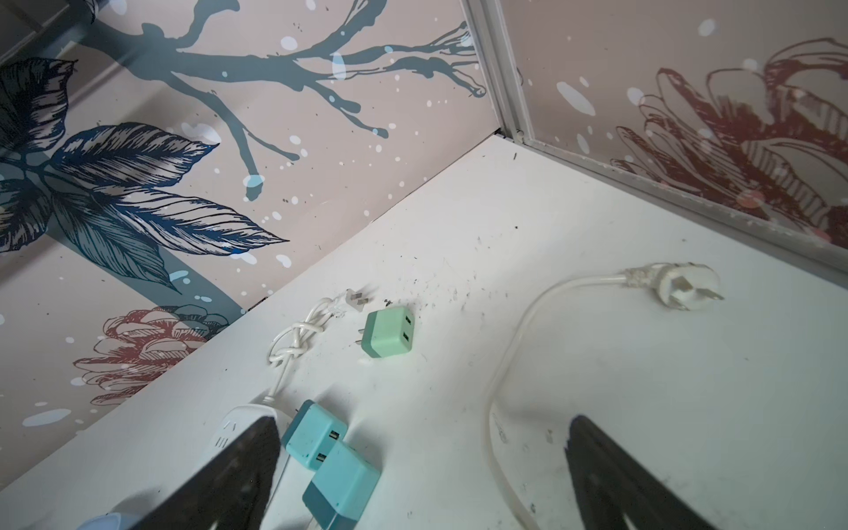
Determine whether the teal-green cube plug near (390, 324) is narrower than 2 cm.
No
Work out whether the teal plug near (337, 495) or the teal-green cube plug near (390, 324) is the more distant one.
The teal-green cube plug
